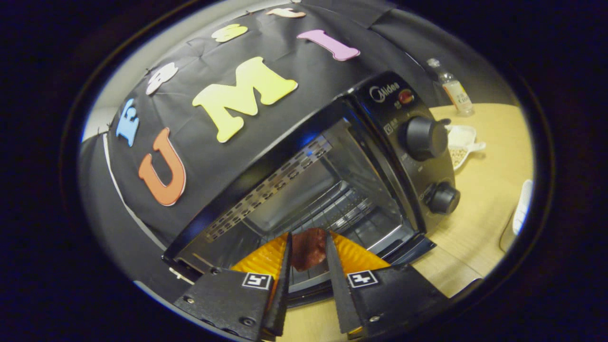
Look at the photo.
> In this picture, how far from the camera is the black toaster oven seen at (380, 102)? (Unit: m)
0.077 m or so.
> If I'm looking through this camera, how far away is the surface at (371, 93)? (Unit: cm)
Estimated at 7.6 cm.
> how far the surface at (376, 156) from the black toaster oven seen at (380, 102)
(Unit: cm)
It's about 4.6 cm.
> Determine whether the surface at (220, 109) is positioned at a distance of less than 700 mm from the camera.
yes
